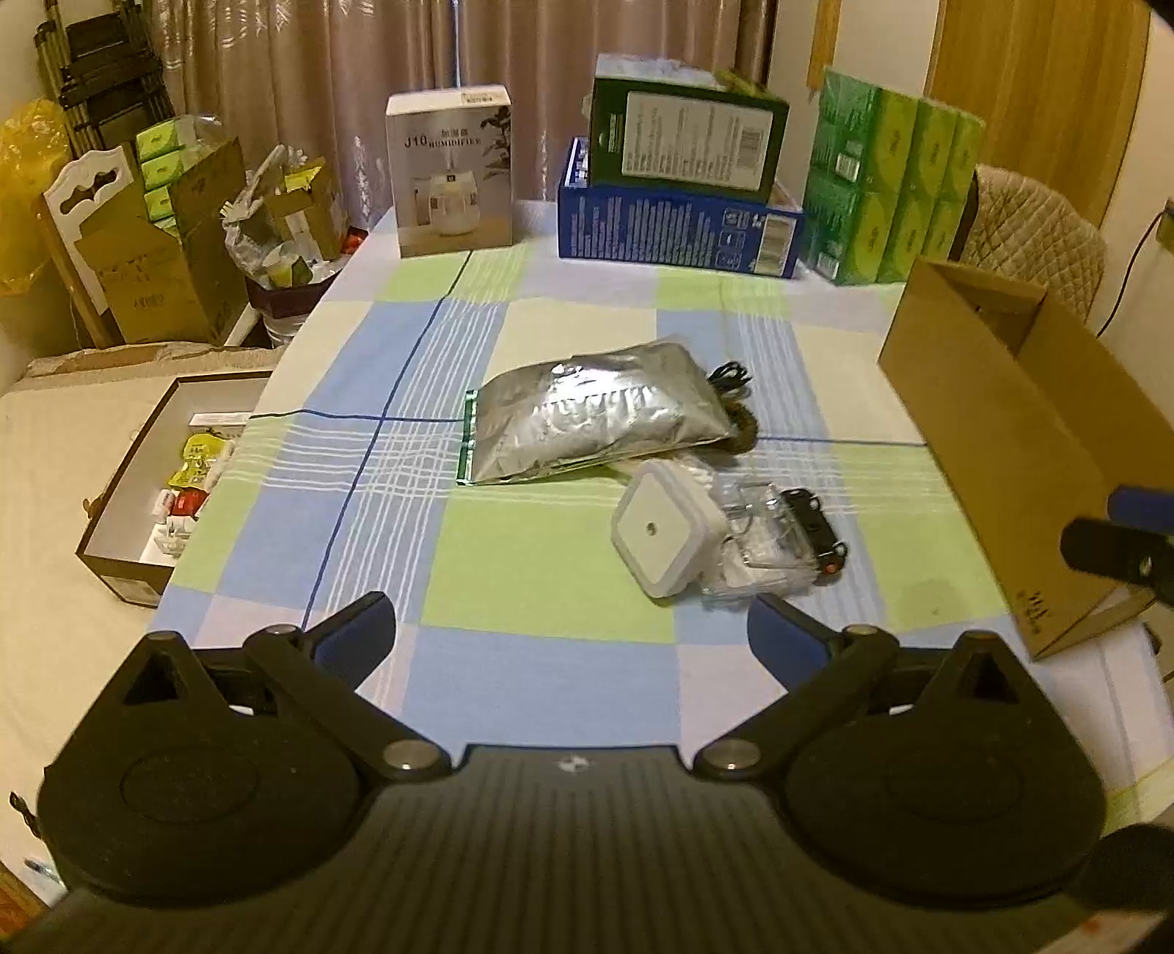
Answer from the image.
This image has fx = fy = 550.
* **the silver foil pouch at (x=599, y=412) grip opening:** 7.8 cm
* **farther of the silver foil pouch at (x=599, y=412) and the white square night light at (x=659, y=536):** The silver foil pouch
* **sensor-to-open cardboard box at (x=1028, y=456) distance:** 28.5 cm
